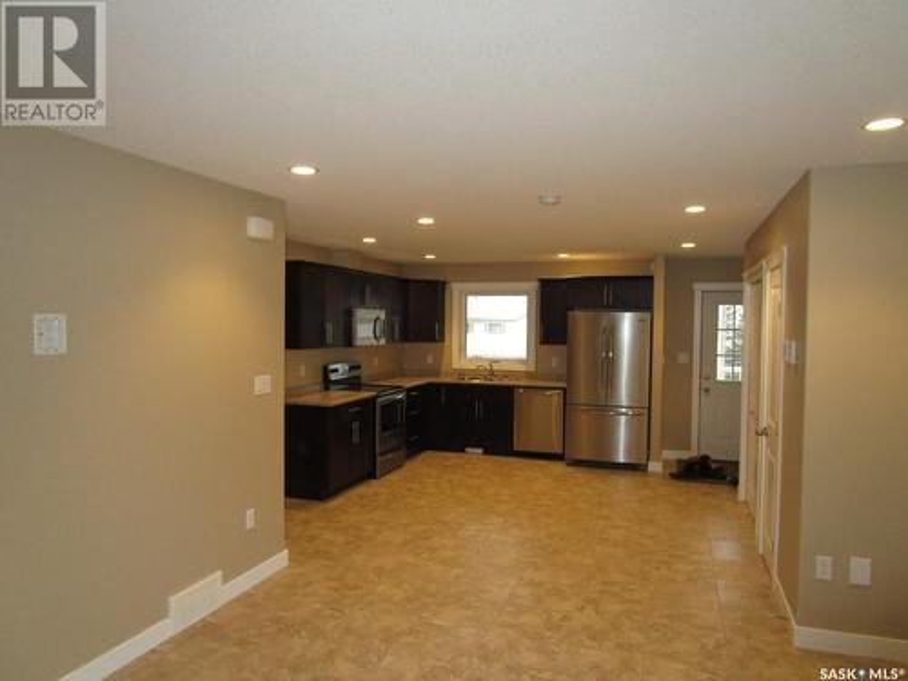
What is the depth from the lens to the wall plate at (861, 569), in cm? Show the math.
Edges: (860, 556), (860, 586)
Physical size parallel to the image plane ≈ 14.7 cm
Size in pixels = 586 - 556 = 30 px
Focal length ≈ 610 px
Distance = focal length × physical size / size in pixels = 610 × 14.7 / 30 = 298.9 cm
